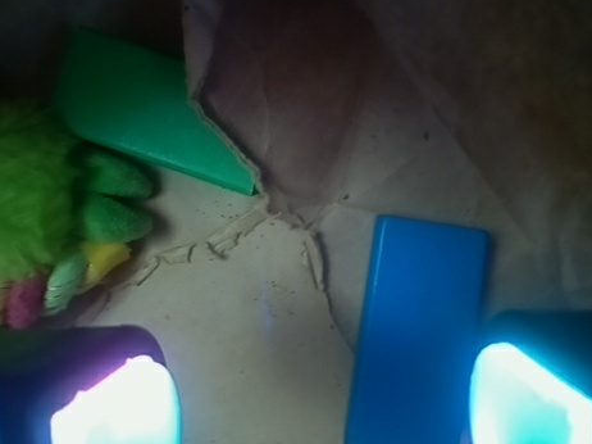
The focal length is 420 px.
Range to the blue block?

The picture puts the blue block at a depth of 4.3 inches.

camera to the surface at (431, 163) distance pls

The estimated depth of the surface at (431, 163) from the camera is 4.9 inches.

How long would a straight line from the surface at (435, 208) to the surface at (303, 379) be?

The distance from the surface at (435, 208) to the surface at (303, 379) is 2.6 inches.

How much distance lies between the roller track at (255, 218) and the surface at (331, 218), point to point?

I don't see the roller track anywhere in the frame.

